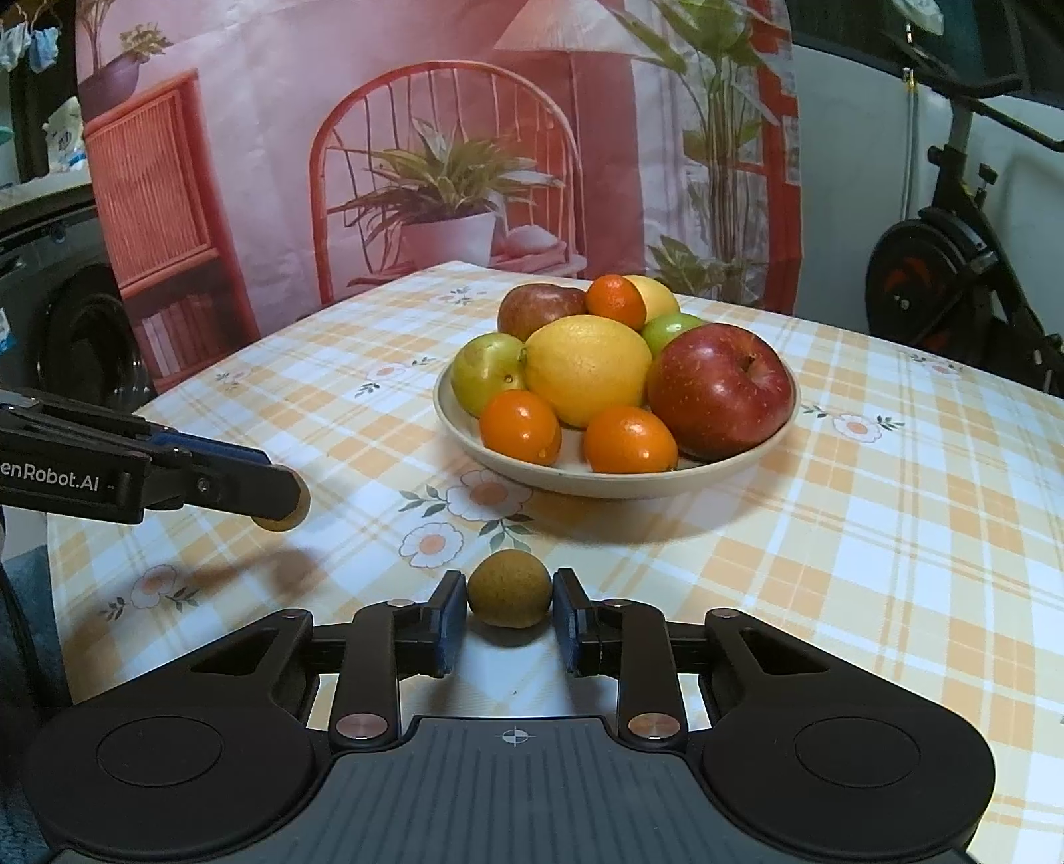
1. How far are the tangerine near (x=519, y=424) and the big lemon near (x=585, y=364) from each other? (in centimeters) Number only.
4.2
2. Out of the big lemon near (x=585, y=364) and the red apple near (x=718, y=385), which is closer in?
red apple
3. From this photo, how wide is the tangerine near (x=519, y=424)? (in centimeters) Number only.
3.8
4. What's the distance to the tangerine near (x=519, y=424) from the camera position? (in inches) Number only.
8.5
